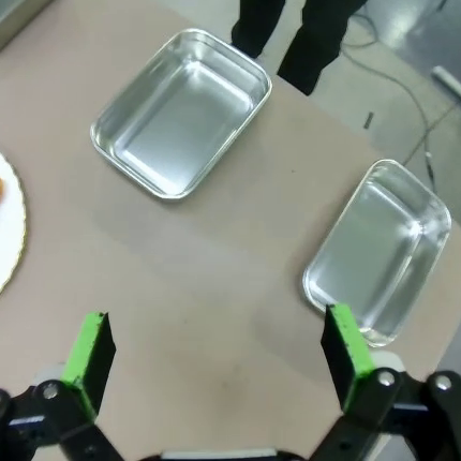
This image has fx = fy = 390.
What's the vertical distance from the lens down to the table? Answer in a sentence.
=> The lens's height over the table is 41.1 centimeters.
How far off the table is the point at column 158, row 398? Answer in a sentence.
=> Relative to the table, the height of the point at column 158, row 398 is 0.0 centimeters.
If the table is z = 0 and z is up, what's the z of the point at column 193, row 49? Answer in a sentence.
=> Measured up from the table, the point at column 193, row 49 is at 2.8 centimeters.
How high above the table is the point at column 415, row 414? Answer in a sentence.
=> Relative to the table, the height of the point at column 415, row 414 is 32.4 centimeters.
